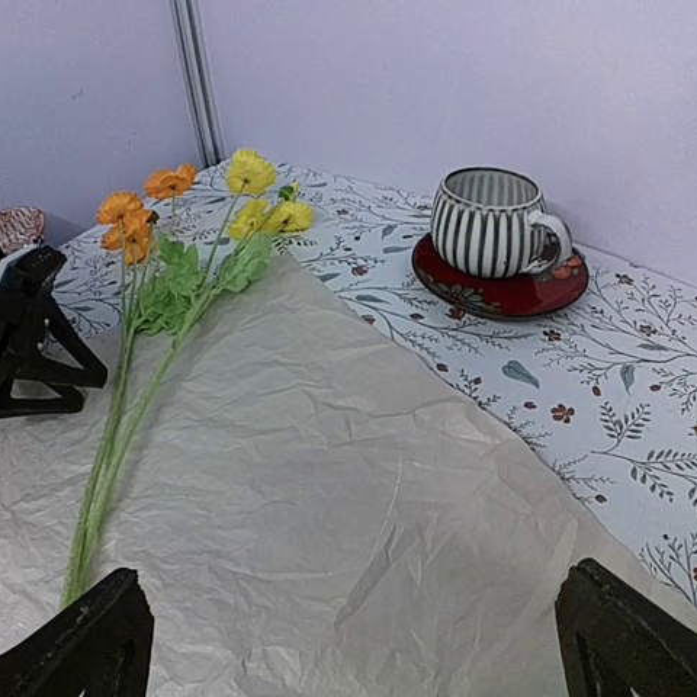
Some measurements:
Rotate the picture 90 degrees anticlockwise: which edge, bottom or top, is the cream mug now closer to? top
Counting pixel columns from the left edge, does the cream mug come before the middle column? no
